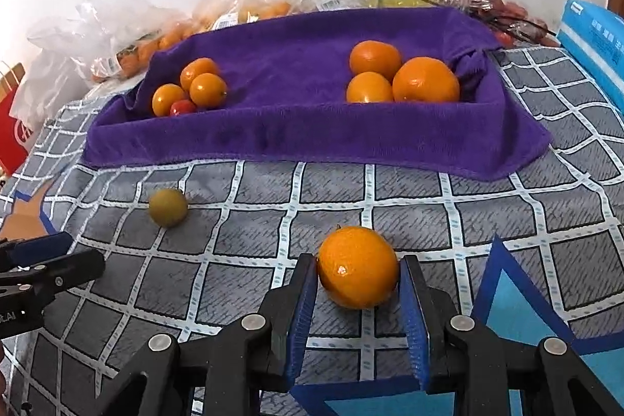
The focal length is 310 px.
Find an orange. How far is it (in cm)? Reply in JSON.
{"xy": [358, 265], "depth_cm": 10.7}
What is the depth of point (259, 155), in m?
0.194
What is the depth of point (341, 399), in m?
0.096
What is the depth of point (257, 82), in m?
0.277
